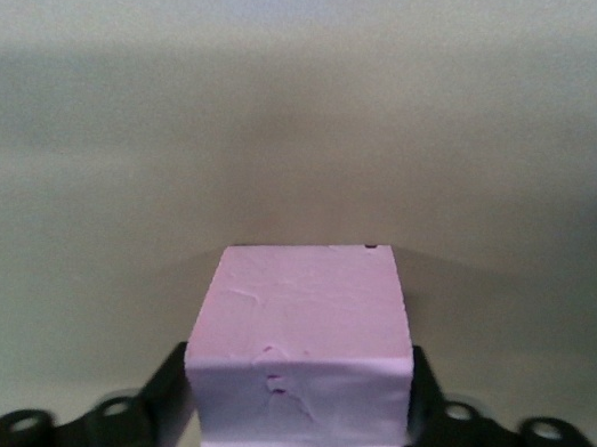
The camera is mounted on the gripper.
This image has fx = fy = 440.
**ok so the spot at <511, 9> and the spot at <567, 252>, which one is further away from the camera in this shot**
The spot at <567, 252>.

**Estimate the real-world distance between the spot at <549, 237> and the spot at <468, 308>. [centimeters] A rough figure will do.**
4 centimeters.

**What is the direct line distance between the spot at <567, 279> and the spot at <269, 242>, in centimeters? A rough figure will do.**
12 centimeters.

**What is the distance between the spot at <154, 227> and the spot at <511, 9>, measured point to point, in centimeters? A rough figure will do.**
14 centimeters.

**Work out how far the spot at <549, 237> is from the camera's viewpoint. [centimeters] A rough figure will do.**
16 centimeters.

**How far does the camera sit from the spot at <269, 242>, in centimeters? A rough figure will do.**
17 centimeters.

